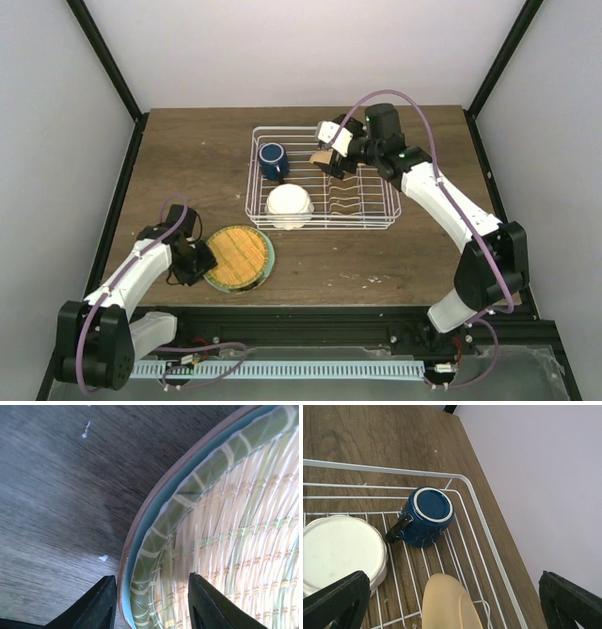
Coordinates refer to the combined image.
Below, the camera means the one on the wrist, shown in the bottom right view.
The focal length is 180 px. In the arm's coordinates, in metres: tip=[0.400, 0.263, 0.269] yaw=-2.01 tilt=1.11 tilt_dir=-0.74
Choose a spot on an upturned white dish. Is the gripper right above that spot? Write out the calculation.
Upturned white dish: at (340, 549)
Spot straight below the gripper: (370, 617)
Gap right in the image: about -0.066 m
Gap up in the image: about 0.073 m
Image right, in the arm's axes = (cos(yaw), sin(yaw)) = (cos(-2.01), sin(-2.01)) = (-0.425, -0.905)
Image up, in the arm's axes = (-sin(yaw), cos(yaw)) = (0.905, -0.425)
Move = gap right * image right + gap up * image up = -0.066 * (-0.425, -0.905) + 0.073 * (0.905, -0.425) = (0.094, 0.029) m
Goal = tip + move = (0.400, 0.263) + (0.094, 0.029) = (0.494, 0.292) m
Distance to move = sqrt(0.094^2 + 0.029^2) = 0.098 m
Lined up (within 0.02 m)? 0.098 >= 0.02, so no
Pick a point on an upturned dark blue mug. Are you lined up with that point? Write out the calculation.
Upturned dark blue mug: at (426, 514)
Spot straight below the gripper: (370, 617)
Gap right in the image: about 0.034 m
Gap up in the image: about 0.140 m
Image right, in the arm's axes = (cos(yaw), sin(yaw)) = (cos(-2.01), sin(-2.01)) = (-0.425, -0.905)
Image up, in the arm's axes = (-sin(yaw), cos(yaw)) = (0.905, -0.425)
Move = gap right * image right + gap up * image up = 0.034 * (-0.425, -0.905) + 0.140 * (0.905, -0.425) = (0.112, -0.090) m
Goal = tip + move = (0.400, 0.263) + (0.112, -0.090) = (0.512, 0.173) m
Distance to move = sqrt(0.112^2 + (-0.090)^2) = 0.144 m
Lined up (within 0.02 m)? 0.144 >= 0.02, so no
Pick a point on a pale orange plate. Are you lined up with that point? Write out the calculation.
Pale orange plate: at (447, 605)
Spot straight below the gripper: (370, 617)
Gap right in the image: about 0.058 m
Gap up in the image: about 0.006 m
Image right, in the arm's axes = (cos(yaw), sin(yaw)) = (cos(-2.01), sin(-2.01)) = (-0.425, -0.905)
Image up, in the arm's axes = (-sin(yaw), cos(yaw)) = (0.905, -0.425)
Move = gap right * image right + gap up * image up = 0.058 * (-0.425, -0.905) + 0.006 * (0.905, -0.425) = (-0.019, -0.055) m
Goal = tip + move = (0.400, 0.263) + (-0.019, -0.055) = (0.381, 0.208) m
Distance to move = sqrt((-0.019)^2 + (-0.055)^2) = 0.058 m
Lined up (within 0.02 m)? 0.058 >= 0.02, so no
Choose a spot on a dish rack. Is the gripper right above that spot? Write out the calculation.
Dish rack: at (373, 469)
Spot straight below the gripper: (370, 617)
Gap right in the image: about -0.061 m
Gap up in the image: about 0.181 m
Image right, in the arm's axes = (cos(yaw), sin(yaw)) = (cos(-2.01), sin(-2.01)) = (-0.425, -0.905)
Image up, in the arm's axes = (-sin(yaw), cos(yaw)) = (0.905, -0.425)
Move = gap right * image right + gap up * image up = -0.061 * (-0.425, -0.905) + 0.181 * (0.905, -0.425) = (0.190, -0.022) m
Goal = tip + move = (0.400, 0.263) + (0.190, -0.022) = (0.590, 0.241) m
Distance to move = sqrt(0.190^2 + (-0.022)^2) = 0.191 m
Lined up (within 0.02 m)? 0.191 >= 0.02, so no
